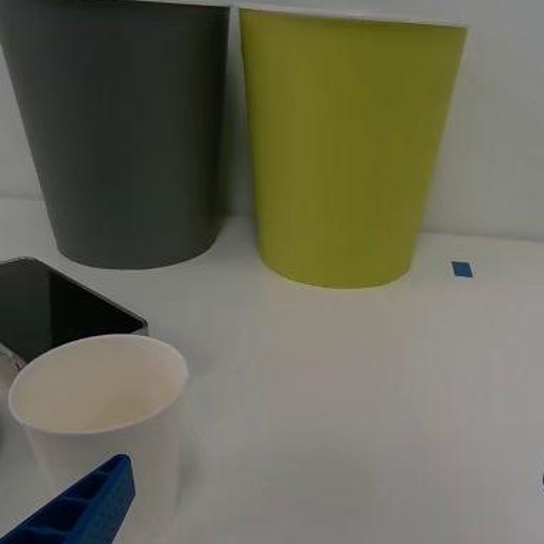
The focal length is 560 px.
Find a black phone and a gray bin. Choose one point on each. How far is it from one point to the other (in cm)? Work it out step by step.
Black phone: at (36, 309), depth: about 37.3 cm
Gray bin: at (124, 128), depth: about 45.1 cm
Offset in the image plane: about 14.9 cm
Depth offset = 45.1 - 37.3 = 7.8 cm
Straight-line distance = sqrt(offset in the image plane^2 + depth offset^2) = sqrt(14.9^2 + 7.8^2) = 16.8 cm
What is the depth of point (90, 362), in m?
0.269
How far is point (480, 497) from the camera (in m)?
0.306
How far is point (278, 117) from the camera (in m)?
0.453
